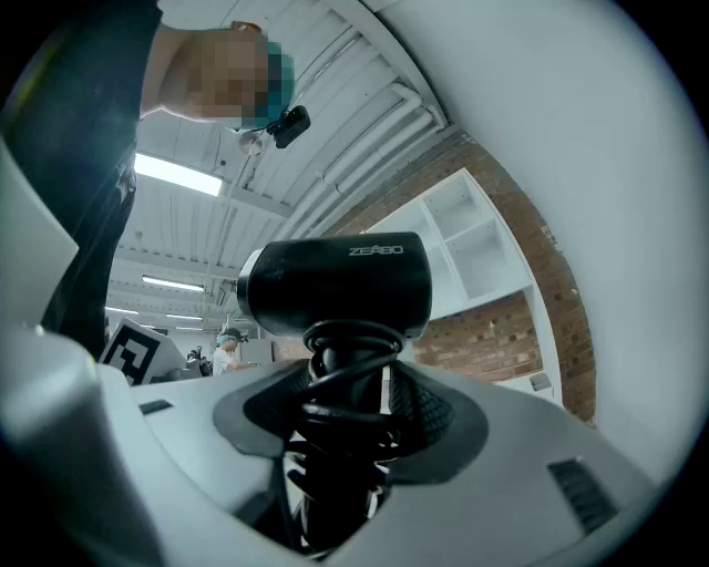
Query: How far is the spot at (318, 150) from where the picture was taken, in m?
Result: roughly 1.37 m
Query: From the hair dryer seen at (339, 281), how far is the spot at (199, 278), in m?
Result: roughly 4.04 m
